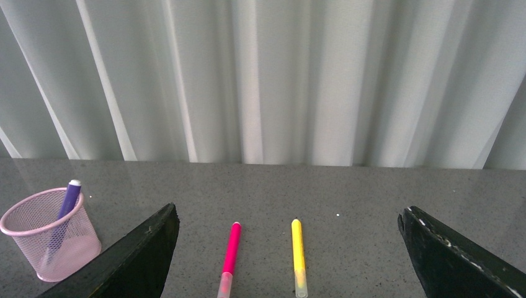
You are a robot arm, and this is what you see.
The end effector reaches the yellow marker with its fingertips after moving 41mm to the right, 259mm down and 162mm forward.
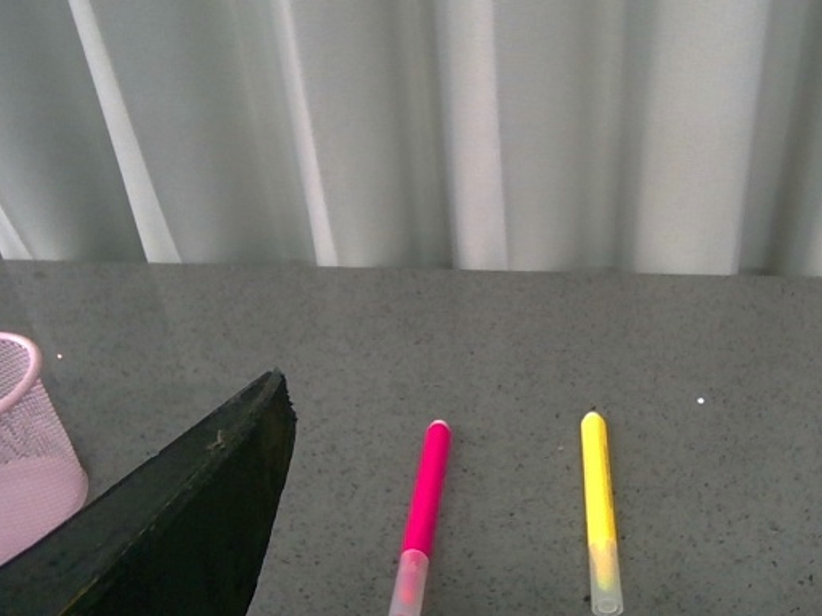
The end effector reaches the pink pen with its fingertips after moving 61mm to the left, 261mm down and 153mm forward.
